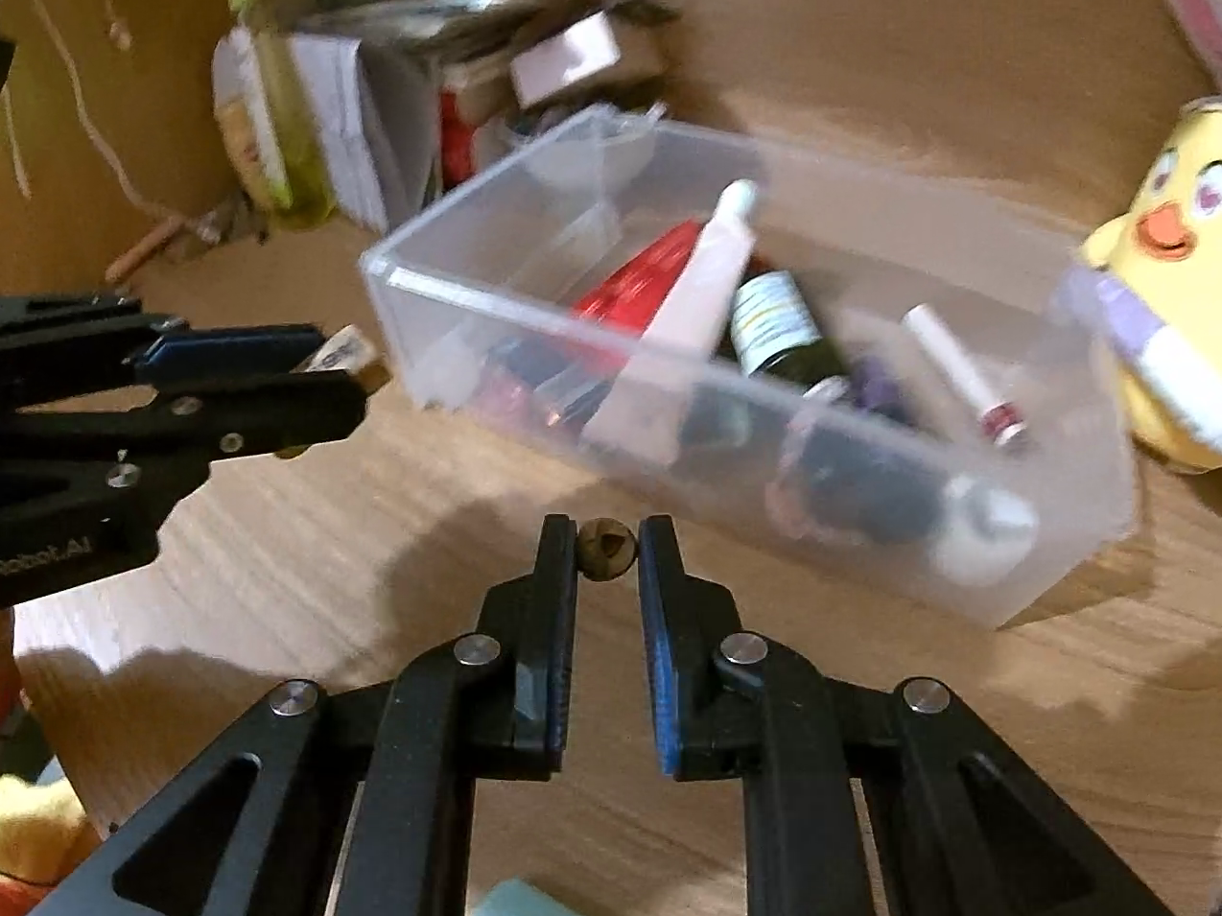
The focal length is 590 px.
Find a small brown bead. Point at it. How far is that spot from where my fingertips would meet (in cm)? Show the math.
Where the fingertips would meet: pixel (606, 552), depth ≈ 12.9 cm
Small brown bead: pixel (607, 547), depth ≈ 11.9 cm
Ahead = object depth - fingertip depth = 11.9 - 12.9 = -1.0 cm
Right of the fingertips ≈ 0.0 cm
Down from the fingertips ≈ -0.4 cm
Total distance = sqrt(ahead^2 + right^2 + down^2) = sqrt((-1.0)^2 + 0.0^2 + (-0.4)^2) = 1.1 cm
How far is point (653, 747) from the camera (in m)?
0.15
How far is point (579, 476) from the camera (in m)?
0.22
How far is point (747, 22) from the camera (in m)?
0.31
